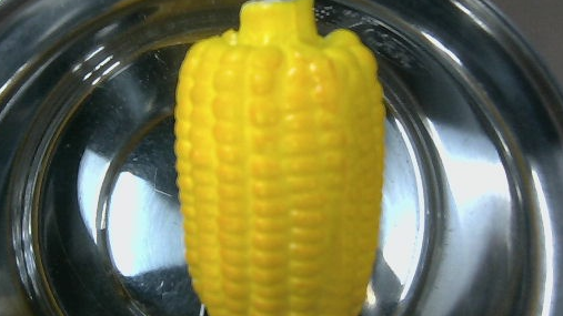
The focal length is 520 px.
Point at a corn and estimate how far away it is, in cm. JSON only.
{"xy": [280, 101], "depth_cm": 12.2}
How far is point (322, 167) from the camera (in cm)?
12.5
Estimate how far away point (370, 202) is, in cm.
13.6
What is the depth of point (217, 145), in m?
0.128
